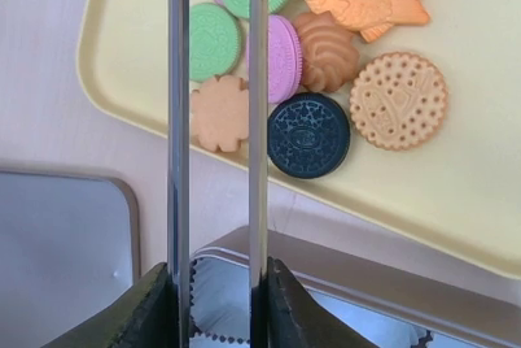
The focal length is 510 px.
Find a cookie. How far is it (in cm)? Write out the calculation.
Pixel: (398, 99)
Opposite edges: (349, 101), (447, 101)
Apparent span = 447 − 349 = 98 px
Actual span ≈ 4.8 cm
Distance from the camera = focal length × actual span ÷ apparent span = 510 × 4.8 ÷ 98 = 25.0 cm
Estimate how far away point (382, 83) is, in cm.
25.9
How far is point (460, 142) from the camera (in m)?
0.258
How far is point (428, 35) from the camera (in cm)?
25.5
